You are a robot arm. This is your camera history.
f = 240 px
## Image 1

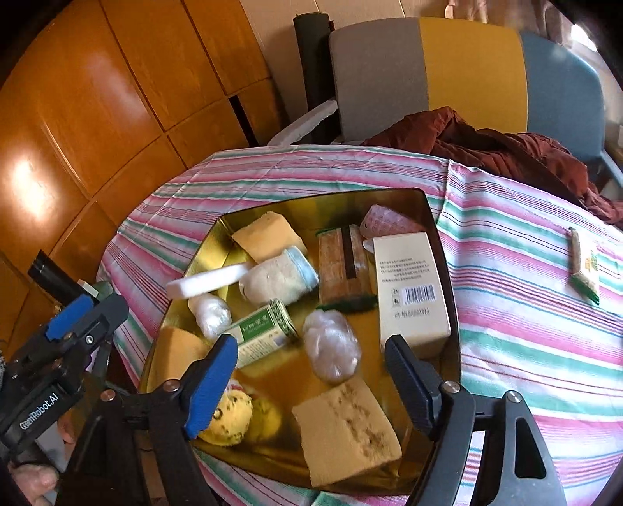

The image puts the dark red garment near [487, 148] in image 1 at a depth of 34.9 centimetres.
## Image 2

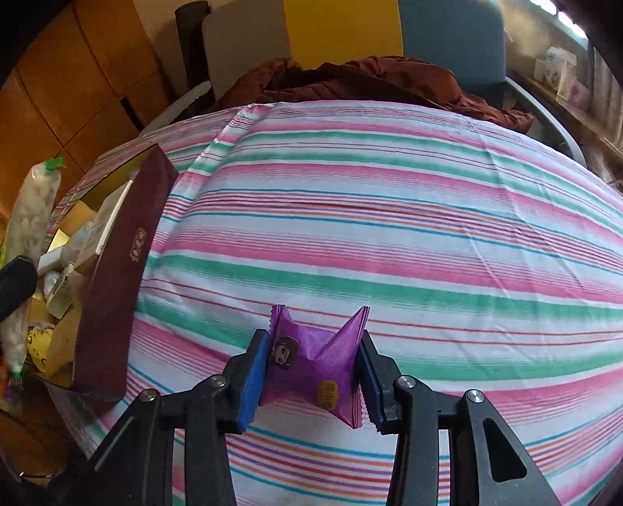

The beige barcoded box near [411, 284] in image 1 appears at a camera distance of 16.5 centimetres.
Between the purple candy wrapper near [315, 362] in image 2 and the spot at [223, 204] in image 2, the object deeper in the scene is the spot at [223, 204] in image 2.
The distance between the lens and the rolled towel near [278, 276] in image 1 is 22.5 centimetres.
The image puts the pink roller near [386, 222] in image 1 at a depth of 23.7 centimetres.
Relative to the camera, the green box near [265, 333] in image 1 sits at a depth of 19.8 centimetres.
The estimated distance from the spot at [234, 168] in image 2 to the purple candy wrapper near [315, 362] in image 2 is 21.5 centimetres.
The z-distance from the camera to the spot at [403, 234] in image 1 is 19.5 centimetres.
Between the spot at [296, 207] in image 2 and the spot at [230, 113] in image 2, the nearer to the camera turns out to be the spot at [296, 207] in image 2.
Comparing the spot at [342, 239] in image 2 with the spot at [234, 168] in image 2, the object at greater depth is the spot at [234, 168] in image 2.
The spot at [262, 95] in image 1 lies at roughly 101.0 centimetres from the camera.
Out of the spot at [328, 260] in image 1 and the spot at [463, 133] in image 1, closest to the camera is the spot at [328, 260] in image 1.
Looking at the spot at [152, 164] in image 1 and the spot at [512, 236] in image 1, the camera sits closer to the spot at [512, 236] in image 1.
